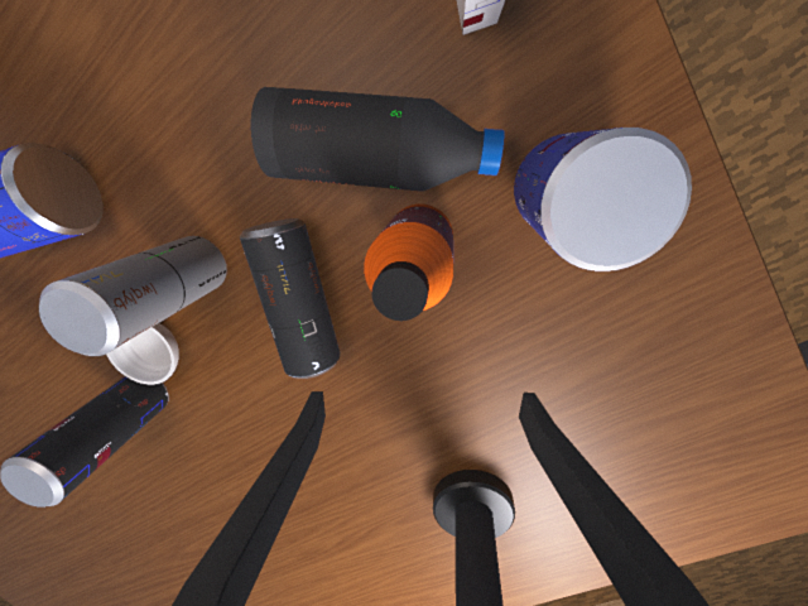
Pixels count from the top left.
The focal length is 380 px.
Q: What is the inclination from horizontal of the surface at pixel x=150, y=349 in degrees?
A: 0
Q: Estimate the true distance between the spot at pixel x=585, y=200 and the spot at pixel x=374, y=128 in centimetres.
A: 13.5
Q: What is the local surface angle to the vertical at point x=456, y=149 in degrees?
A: 62
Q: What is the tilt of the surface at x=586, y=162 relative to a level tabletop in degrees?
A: 0
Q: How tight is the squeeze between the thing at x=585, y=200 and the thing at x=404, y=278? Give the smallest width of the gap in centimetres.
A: 5.4
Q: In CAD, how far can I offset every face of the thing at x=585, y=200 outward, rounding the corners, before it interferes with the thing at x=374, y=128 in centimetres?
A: 1.8
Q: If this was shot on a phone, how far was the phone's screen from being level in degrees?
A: 23
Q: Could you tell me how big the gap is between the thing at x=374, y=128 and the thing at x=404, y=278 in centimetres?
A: 1.3
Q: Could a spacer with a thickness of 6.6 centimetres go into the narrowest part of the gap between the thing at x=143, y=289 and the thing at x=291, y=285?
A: No
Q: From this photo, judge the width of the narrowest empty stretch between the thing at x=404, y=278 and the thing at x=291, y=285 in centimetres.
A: 6.1
